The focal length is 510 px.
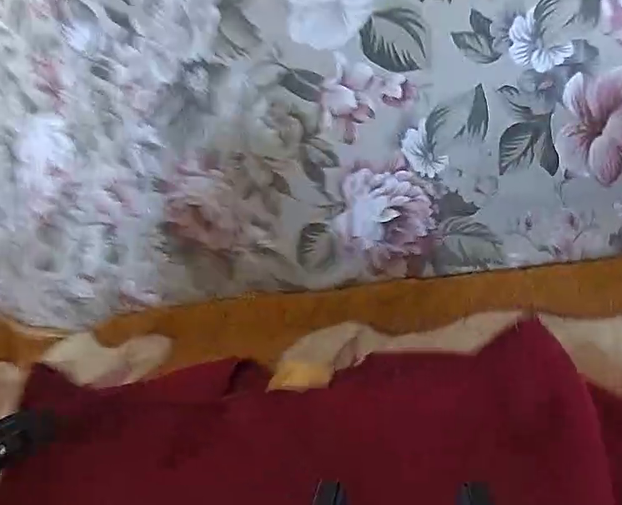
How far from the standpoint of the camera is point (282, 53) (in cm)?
35.1

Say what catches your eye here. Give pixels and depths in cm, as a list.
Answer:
- flowery sheet [388,66]: 31.4 cm

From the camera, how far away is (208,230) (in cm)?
41.4

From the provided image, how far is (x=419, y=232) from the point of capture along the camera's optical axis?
0.333 m

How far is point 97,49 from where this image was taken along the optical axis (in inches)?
17.49

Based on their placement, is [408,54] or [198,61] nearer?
[408,54]

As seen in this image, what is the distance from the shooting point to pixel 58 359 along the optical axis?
0.484 meters

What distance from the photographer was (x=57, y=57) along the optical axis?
46.9 cm

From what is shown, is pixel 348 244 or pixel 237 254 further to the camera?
pixel 237 254

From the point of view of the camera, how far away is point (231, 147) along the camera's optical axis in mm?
382

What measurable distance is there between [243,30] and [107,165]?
187 mm

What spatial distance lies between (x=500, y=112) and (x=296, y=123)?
138mm

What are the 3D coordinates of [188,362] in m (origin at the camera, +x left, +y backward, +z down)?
(0.096, -0.387, 0.082)

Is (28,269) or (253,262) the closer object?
(253,262)

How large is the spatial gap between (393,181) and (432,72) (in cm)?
7.6

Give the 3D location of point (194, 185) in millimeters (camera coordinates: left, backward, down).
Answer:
(94, -407, -56)

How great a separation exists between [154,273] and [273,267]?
13.3 cm

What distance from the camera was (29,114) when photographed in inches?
20.25
